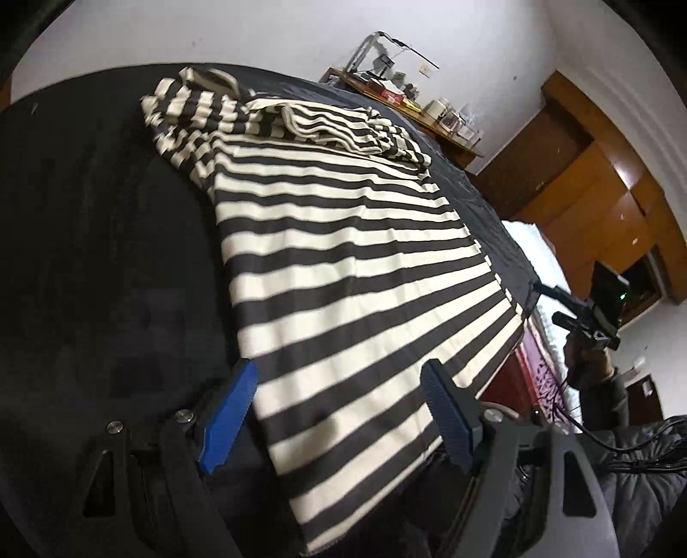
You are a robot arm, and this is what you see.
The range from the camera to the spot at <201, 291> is 14.2 cm.
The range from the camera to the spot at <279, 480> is 10.7 cm.
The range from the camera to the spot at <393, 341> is 18.3 cm.
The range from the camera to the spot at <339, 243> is 20.8 cm.
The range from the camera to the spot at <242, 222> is 16.5 cm.
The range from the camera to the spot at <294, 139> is 27.6 cm.
